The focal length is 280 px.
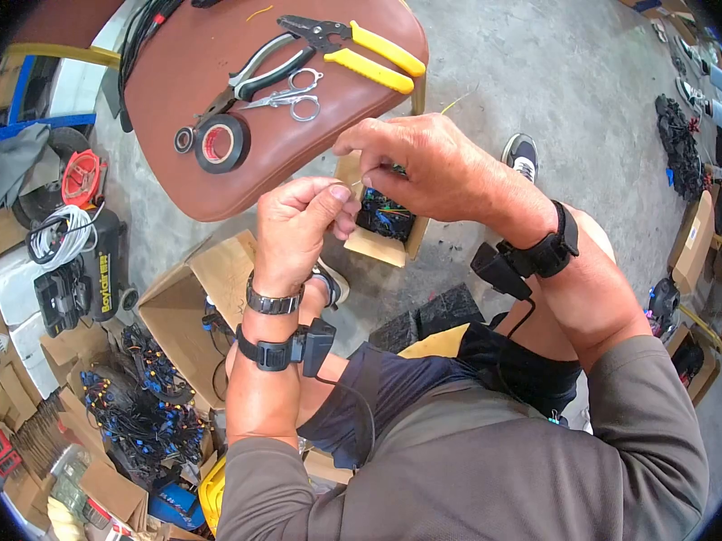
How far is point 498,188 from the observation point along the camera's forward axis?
0.186m

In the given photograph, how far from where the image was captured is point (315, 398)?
374 millimetres

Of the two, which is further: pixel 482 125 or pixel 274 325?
pixel 482 125

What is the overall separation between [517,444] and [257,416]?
0.276 m

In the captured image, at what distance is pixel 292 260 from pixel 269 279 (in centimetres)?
2.9

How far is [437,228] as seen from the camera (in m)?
0.728

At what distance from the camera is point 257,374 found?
0.276 meters

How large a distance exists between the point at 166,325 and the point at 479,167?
892 mm

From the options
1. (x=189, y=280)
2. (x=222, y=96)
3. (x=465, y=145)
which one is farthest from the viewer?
(x=189, y=280)

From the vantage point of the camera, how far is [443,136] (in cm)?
17.4

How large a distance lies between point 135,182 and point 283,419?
105.5cm

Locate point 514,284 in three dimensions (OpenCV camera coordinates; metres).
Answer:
(0.149, 0.013, 0.241)

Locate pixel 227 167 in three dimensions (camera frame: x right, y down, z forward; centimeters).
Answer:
(-14.3, -11.1, 25.8)

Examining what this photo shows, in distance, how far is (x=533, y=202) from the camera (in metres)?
0.188

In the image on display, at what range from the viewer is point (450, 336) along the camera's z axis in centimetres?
52.8

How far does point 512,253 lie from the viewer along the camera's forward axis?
226mm

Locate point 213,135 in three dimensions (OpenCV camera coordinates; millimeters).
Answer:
(-169, -155, 258)

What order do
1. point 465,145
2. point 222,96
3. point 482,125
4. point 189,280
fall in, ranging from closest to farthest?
point 465,145, point 222,96, point 482,125, point 189,280

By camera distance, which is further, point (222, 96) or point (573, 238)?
point (222, 96)

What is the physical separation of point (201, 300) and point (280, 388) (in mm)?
672

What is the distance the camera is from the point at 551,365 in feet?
1.074

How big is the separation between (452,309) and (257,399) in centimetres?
54.2
